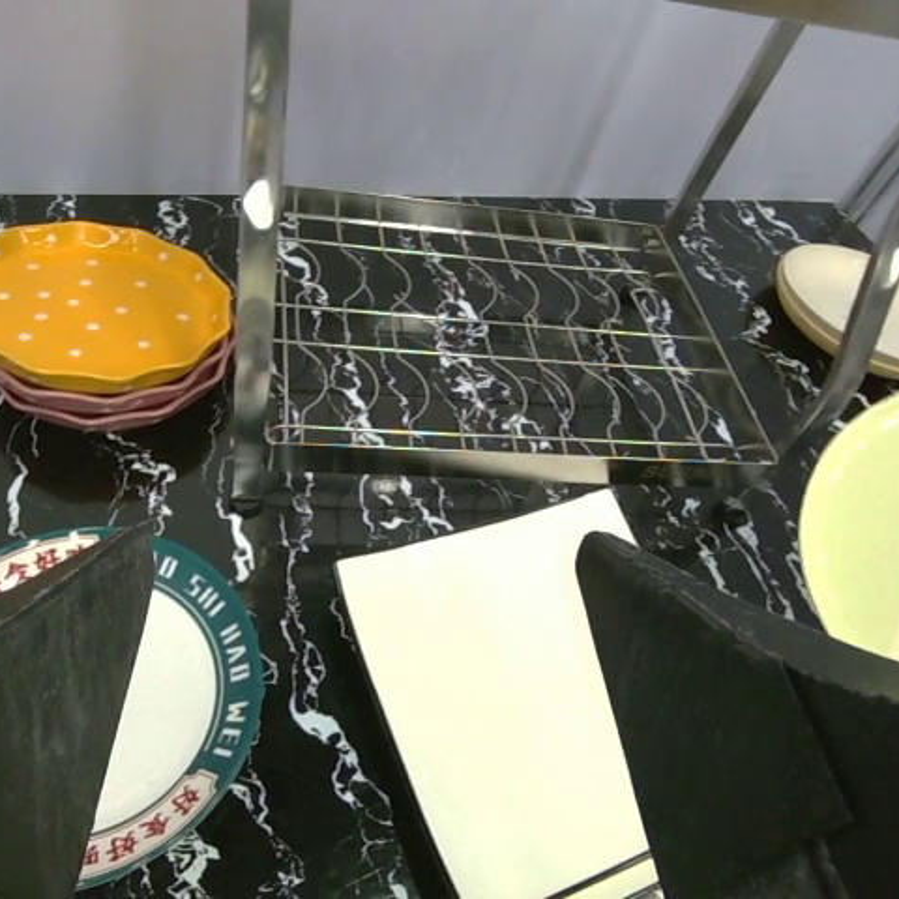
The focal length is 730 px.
Is the cream round plate seen at (888, 519) at a distance of less than 60 cm from the tips of the gripper fingers?
Answer: yes
